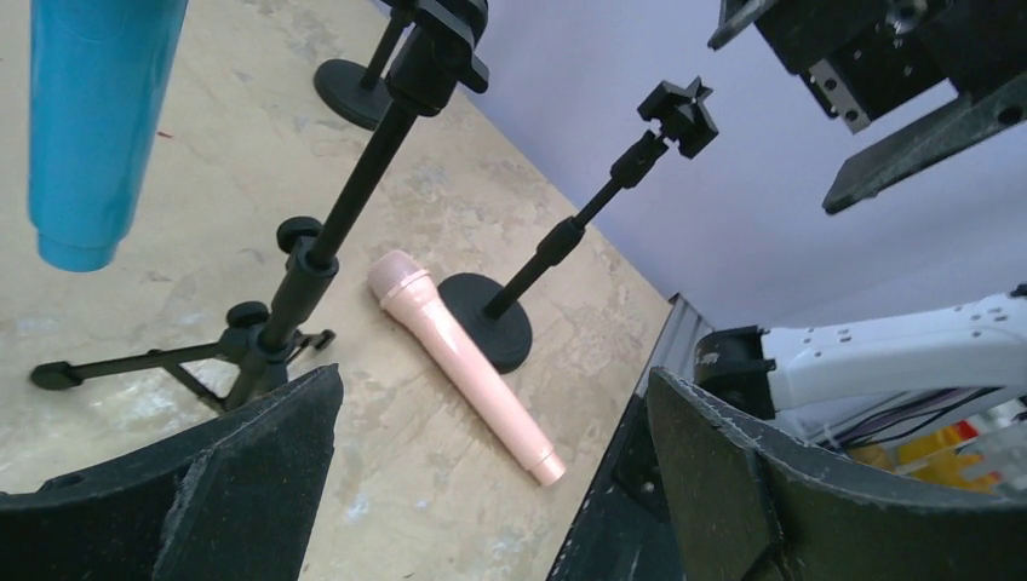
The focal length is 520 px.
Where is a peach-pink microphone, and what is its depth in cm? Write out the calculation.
Pixel: (397, 277)
Endpoints: (382, 258), (545, 484)
Size in pixels = √((545 - 382)² + (484 - 258)²) = 279 px
True size ≈ 22.9 cm
Depth = focal length · true size / size in pixels = 520 · 22.9 / 279 = 42.7 cm
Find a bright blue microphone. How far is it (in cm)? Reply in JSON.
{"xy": [104, 41], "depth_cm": 14.4}
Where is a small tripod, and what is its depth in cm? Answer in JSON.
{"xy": [482, 303], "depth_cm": 50.5}
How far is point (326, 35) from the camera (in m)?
0.661
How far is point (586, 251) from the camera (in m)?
0.731
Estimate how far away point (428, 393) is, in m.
0.426
